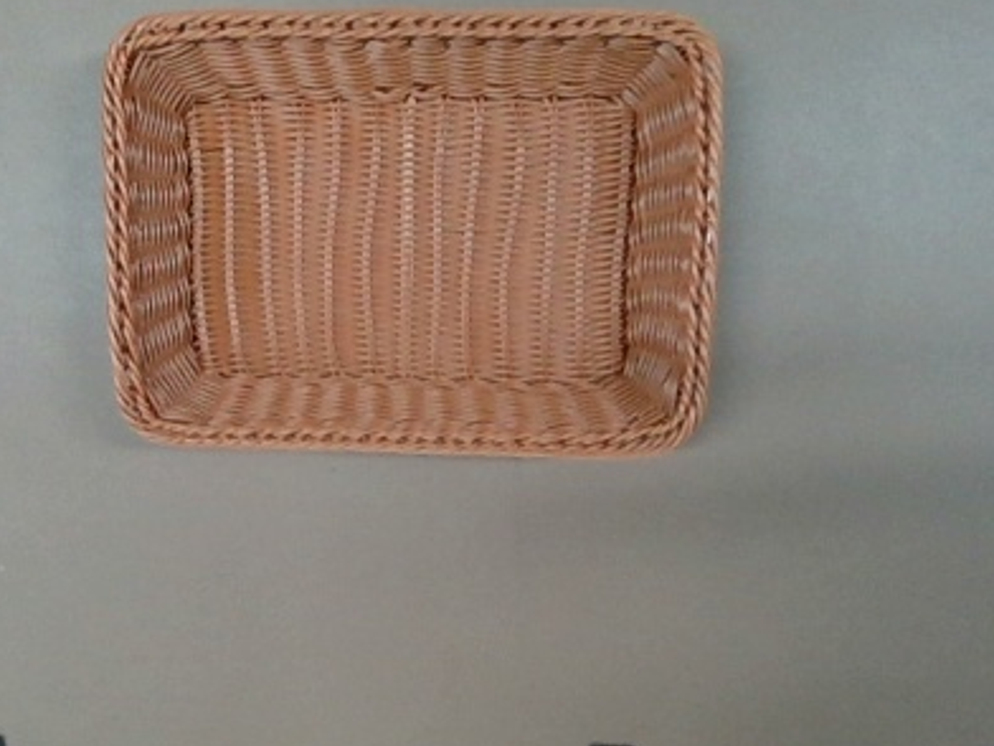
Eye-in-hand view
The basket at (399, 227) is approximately 13.4 inches in width.
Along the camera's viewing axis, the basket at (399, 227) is 24.1 inches out.
